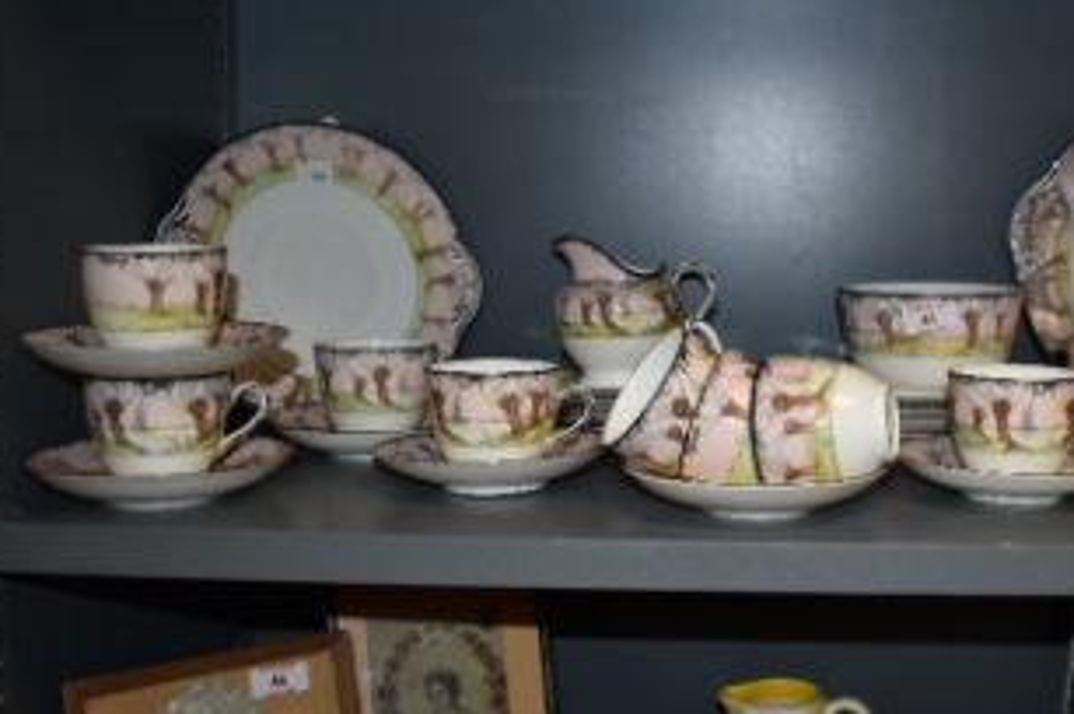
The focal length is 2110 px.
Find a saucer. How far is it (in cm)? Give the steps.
Location: (155, 488)
Endpoints: (36, 477), (292, 453)
Span in the image = sqrt((292 - 36)**2 + (477 - 453)**2) = 257 px
Real span ~ 13.1 cm
Depth = focal length * real span / span in the image = 2110 * 13.1 / 257 = 107.6 cm
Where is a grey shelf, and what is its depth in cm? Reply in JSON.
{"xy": [746, 558], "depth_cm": 104.0}
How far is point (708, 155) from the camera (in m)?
1.35
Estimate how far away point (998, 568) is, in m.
1.03
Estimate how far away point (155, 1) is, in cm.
124.3
